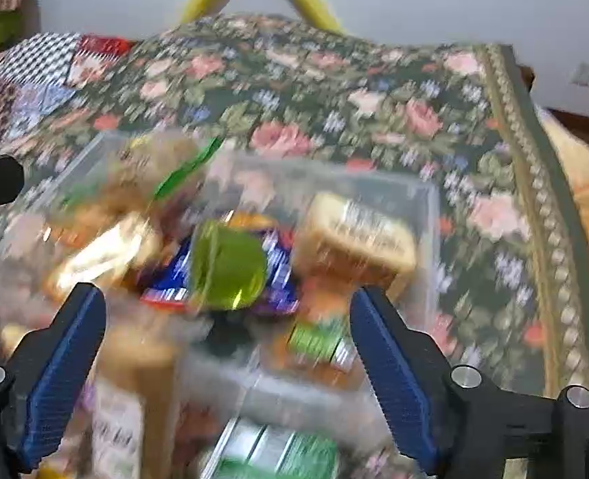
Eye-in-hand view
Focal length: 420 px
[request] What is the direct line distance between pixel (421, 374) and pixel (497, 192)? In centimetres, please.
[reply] 32.7 cm
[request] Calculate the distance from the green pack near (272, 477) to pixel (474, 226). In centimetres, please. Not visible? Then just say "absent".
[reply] 25.1 cm
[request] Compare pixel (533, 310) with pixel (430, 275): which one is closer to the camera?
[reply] Pixel (430, 275)
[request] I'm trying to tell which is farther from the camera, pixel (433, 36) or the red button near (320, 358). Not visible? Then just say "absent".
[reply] absent
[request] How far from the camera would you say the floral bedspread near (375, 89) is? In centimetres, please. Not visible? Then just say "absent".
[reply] 49.6 cm
